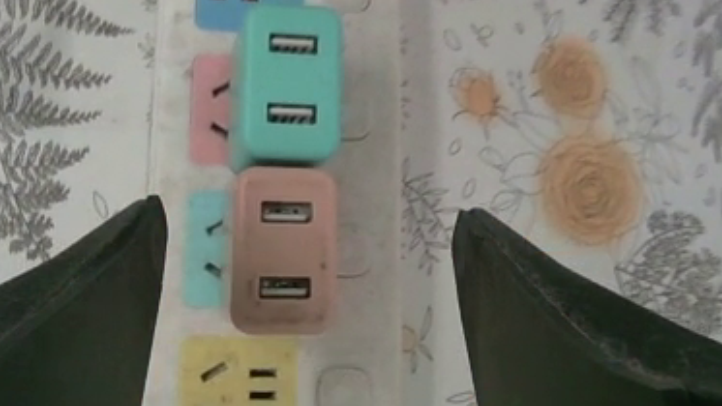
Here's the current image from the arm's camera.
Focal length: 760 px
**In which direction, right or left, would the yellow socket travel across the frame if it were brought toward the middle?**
Right.

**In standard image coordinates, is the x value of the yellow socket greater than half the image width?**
No.

